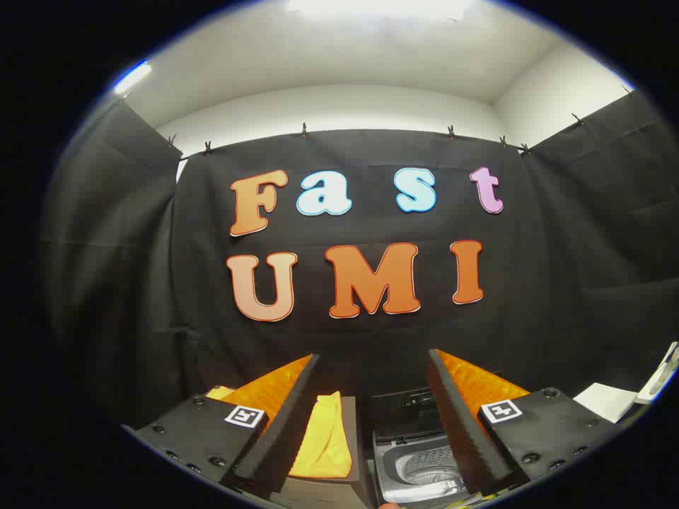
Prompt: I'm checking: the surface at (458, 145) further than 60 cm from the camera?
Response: yes

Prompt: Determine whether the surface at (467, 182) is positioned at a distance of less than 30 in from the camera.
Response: no

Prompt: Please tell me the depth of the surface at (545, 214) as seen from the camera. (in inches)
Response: 31.9 in

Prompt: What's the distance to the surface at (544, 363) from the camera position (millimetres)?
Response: 694 mm

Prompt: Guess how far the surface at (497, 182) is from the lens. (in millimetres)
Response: 911 mm

